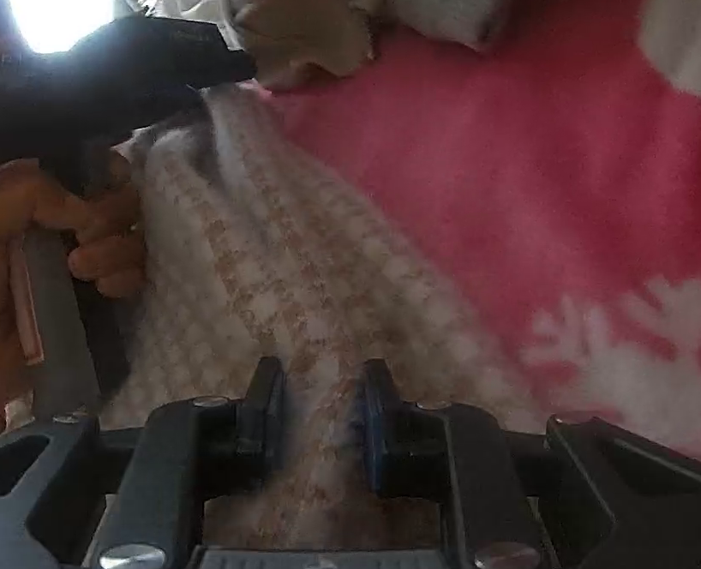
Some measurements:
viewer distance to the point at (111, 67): 242 mm
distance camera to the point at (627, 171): 168 mm
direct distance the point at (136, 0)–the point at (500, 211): 2152 mm
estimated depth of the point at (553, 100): 200 mm
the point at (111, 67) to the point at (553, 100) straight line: 176 mm
